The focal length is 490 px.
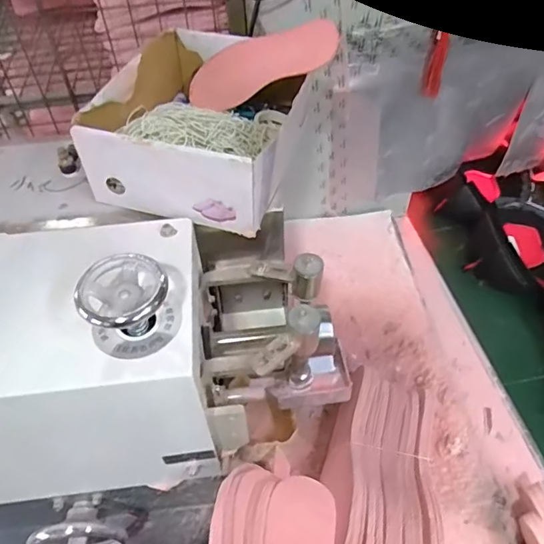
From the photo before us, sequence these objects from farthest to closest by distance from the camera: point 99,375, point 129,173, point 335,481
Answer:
1. point 335,481
2. point 129,173
3. point 99,375

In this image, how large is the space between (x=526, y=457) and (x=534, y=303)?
25.6 cm

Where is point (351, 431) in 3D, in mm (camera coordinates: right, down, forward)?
(89, 178, 547)

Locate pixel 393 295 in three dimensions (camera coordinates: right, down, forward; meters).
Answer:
(0.181, 0.034, 0.732)

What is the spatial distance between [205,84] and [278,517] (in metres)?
0.48

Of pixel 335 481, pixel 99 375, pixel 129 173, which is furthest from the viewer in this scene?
pixel 335 481

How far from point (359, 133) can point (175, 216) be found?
0.37 meters

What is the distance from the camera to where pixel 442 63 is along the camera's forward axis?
65.6 cm

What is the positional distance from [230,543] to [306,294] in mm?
232

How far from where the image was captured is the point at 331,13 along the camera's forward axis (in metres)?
0.59

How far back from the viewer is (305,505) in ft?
1.36

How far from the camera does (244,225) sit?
463 millimetres

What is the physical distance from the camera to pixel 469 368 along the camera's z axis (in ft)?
2.20

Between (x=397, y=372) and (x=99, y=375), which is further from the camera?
(x=397, y=372)

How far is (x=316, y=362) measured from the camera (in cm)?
52.8

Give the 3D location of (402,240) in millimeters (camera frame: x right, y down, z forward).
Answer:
(216, -52, 812)

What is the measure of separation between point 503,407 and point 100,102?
597mm

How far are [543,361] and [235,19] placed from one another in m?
0.69

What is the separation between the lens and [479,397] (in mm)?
644

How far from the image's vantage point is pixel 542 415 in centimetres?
65.5

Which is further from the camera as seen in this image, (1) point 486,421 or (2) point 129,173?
(1) point 486,421

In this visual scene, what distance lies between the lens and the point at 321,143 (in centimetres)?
72.9

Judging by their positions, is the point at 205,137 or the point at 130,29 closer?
the point at 205,137
